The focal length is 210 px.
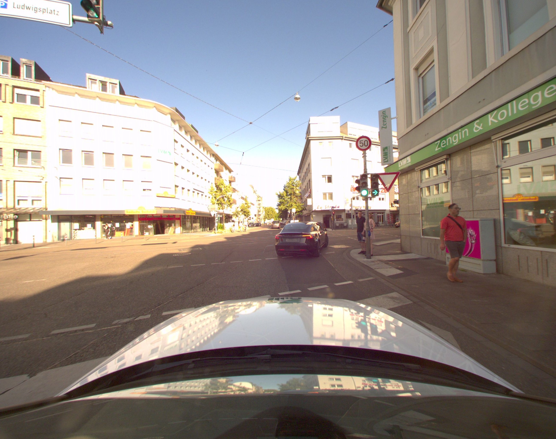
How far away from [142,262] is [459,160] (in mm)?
10929

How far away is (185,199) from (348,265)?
29.3 metres

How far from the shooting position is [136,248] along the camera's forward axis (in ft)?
41.6

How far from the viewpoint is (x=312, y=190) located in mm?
37008

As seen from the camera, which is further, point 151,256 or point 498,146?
point 151,256

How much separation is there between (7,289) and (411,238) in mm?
12159

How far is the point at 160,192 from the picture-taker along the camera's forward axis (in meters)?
26.0

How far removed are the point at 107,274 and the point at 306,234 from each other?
6453 millimetres

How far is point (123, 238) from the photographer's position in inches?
890

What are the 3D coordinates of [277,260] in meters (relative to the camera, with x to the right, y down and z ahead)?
(-0.18, 1.57, 7.80)

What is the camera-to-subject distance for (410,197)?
27.2ft

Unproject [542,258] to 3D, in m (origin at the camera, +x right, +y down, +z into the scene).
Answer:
(5.15, 0.79, 4.11)

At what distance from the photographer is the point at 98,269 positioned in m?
6.82

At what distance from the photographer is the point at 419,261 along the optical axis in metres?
6.64

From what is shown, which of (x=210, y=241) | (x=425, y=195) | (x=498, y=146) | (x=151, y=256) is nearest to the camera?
(x=498, y=146)

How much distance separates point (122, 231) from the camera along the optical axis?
24067 mm

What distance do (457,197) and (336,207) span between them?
29368 millimetres

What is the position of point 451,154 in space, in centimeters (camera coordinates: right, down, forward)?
(504, -186, 619)

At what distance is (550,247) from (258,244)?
10957mm

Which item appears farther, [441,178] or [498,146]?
[441,178]

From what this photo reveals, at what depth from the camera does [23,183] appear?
21021 millimetres

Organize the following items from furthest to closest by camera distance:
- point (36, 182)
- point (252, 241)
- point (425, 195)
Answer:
point (36, 182) → point (252, 241) → point (425, 195)

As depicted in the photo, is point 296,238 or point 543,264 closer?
point 543,264
